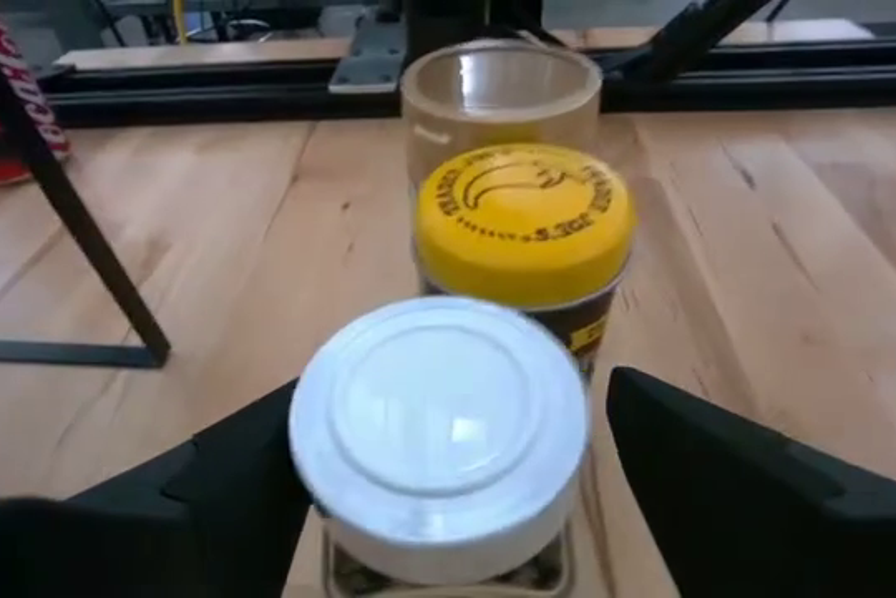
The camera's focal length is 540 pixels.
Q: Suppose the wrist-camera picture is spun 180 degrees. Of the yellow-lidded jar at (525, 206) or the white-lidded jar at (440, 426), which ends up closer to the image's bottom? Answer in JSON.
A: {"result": "the yellow-lidded jar"}
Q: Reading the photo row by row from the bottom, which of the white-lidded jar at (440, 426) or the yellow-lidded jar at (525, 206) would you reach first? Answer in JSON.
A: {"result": "the white-lidded jar"}
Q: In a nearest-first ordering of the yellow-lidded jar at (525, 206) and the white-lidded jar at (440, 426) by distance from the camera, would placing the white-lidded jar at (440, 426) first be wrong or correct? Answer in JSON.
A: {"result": "correct"}
